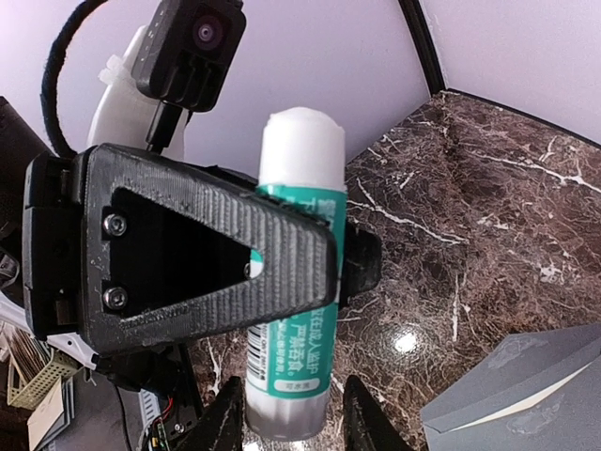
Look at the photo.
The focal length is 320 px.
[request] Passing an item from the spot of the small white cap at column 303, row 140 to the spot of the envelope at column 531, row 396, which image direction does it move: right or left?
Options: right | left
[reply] right
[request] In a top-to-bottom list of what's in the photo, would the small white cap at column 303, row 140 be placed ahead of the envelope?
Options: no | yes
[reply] yes
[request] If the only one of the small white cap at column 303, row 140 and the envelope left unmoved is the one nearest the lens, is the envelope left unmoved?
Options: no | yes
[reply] no
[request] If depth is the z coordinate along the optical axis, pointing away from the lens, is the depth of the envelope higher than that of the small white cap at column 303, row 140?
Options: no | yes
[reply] yes
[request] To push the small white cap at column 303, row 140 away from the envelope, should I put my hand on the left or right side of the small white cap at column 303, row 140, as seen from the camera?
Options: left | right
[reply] right
